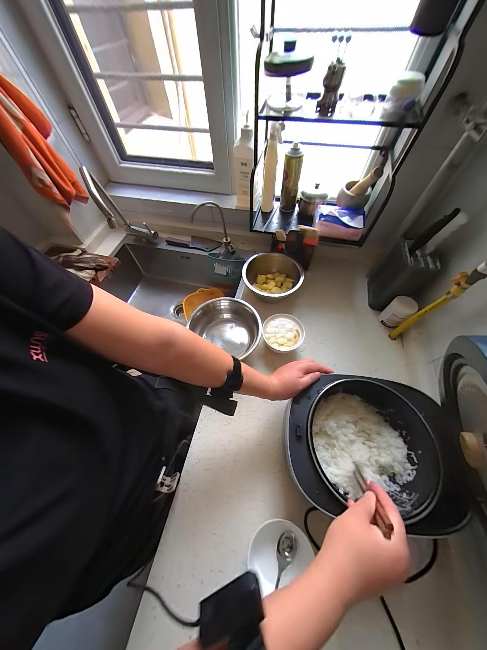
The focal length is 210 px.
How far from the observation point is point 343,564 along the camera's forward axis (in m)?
0.244

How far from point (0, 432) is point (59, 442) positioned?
0.042 metres

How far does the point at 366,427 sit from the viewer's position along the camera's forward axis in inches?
19.38

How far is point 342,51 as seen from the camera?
1.634 feet

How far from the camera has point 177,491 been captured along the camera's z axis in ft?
1.652

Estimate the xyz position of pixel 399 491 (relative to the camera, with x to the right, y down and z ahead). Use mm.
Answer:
(309, 330, 409)

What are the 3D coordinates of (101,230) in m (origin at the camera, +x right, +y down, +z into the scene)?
(-0.641, -0.426, 0.928)

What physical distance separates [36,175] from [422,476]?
1.262 m

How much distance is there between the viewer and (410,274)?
23.53 inches

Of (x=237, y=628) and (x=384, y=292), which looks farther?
(x=384, y=292)

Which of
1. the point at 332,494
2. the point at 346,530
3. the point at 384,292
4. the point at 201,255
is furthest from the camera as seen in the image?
the point at 201,255

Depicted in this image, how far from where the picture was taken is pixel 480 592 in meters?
0.362

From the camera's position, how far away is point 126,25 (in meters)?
0.988

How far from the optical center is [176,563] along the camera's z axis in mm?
443

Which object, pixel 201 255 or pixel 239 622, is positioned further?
pixel 201 255

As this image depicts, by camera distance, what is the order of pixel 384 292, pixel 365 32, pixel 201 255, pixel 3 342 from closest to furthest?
pixel 3 342, pixel 365 32, pixel 384 292, pixel 201 255

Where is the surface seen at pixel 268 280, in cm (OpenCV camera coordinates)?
(9.7, -17.5, 81.2)

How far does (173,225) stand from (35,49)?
1.832 ft

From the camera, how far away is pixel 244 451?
0.545 metres

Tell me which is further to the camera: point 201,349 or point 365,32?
point 365,32

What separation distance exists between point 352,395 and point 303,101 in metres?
0.821

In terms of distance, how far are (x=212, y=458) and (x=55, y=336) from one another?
486mm

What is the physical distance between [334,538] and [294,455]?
14.6 centimetres
